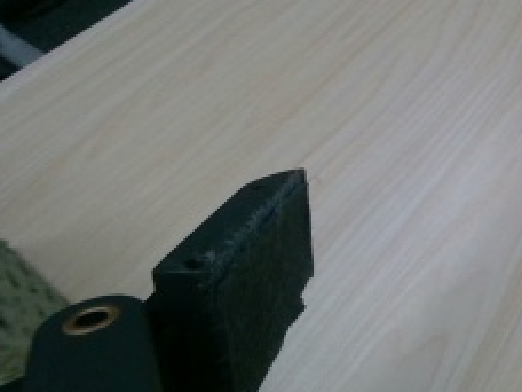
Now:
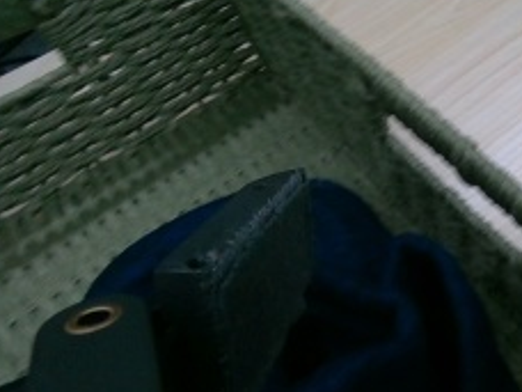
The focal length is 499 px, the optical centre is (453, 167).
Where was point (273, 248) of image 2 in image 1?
on the gripper
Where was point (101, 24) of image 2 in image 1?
out of view
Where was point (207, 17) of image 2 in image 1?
out of view
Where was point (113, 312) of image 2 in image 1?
on the gripper
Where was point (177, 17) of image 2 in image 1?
out of view
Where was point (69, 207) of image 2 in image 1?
out of view
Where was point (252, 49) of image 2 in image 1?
out of view
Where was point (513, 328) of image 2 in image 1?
out of view
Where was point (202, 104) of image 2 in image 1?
out of view
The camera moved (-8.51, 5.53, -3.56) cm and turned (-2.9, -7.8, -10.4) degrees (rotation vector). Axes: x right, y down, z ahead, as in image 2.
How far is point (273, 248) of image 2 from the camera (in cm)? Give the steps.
Match in image 1: it moves with the camera, so can't triangulate
Estimated depth ≈ 8.0 cm
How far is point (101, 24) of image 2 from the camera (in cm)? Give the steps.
Match in image 1: out of view, so can't triangulate
Estimated depth ≈ 24.8 cm
